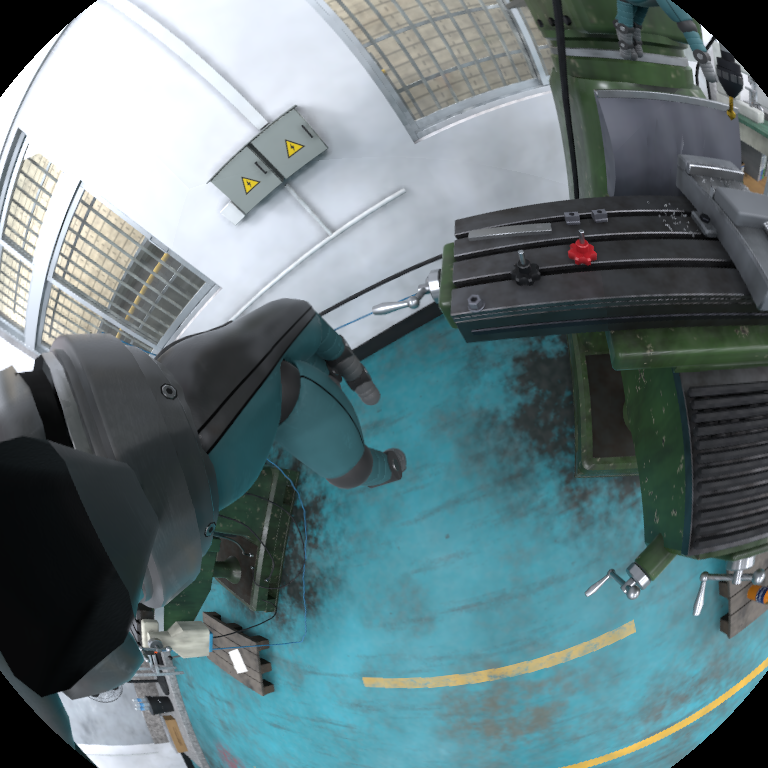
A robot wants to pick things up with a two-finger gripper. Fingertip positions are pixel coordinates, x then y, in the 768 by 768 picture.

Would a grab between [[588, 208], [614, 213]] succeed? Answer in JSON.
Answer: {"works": false, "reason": "misses"}

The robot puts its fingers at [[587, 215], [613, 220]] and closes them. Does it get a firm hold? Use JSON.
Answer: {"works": true}

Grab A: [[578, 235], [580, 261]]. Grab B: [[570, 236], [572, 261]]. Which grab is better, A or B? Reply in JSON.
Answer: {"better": "A", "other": "slips"}

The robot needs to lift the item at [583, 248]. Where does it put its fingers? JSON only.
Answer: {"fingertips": [[565, 245], [599, 249]]}

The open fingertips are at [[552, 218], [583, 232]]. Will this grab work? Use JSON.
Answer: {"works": false, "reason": "slips"}

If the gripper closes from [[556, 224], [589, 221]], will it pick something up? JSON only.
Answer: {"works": true}

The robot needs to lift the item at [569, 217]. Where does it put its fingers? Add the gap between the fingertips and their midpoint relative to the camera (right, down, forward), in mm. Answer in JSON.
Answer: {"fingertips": [[558, 214], [588, 227]], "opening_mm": 65, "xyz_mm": [317, -273, 356]}

